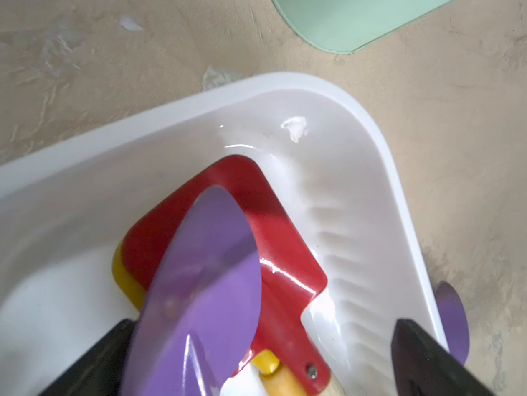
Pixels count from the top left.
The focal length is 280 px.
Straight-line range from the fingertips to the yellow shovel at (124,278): 6 centimeters.
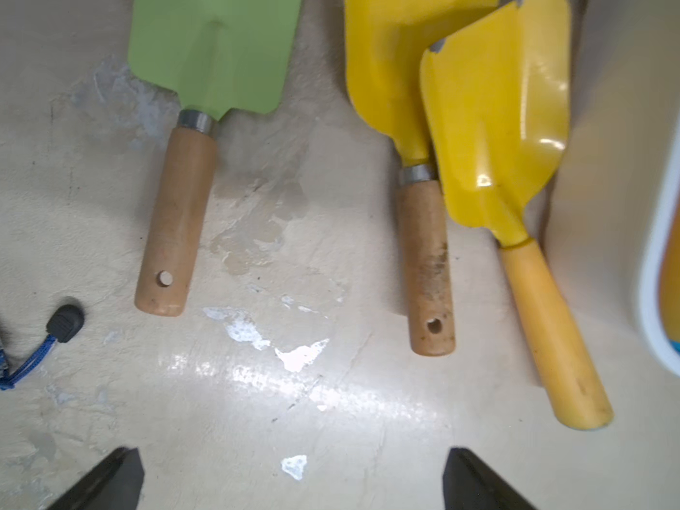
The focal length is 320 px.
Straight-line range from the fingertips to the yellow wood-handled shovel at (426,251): 11 centimeters.
